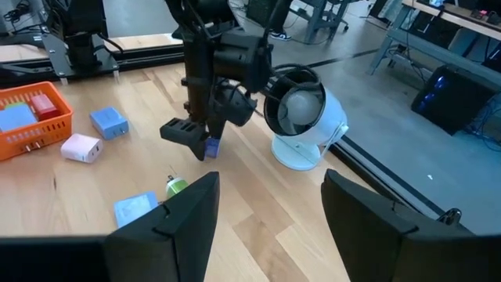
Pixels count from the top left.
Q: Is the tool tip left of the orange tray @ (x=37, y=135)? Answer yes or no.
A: No.
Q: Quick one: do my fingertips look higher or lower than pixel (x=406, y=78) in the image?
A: Lower.
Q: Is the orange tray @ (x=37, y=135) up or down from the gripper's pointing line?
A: Down.
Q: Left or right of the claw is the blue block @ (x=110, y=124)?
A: Left.
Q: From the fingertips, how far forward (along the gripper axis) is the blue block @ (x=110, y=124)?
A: Around 341 millimetres.
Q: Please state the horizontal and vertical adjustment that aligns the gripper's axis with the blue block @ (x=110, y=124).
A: Left: 261 millimetres and down: 80 millimetres.
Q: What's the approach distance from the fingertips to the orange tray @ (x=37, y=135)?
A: Around 275 millimetres.
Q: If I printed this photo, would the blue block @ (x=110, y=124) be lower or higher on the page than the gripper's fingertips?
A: Higher.
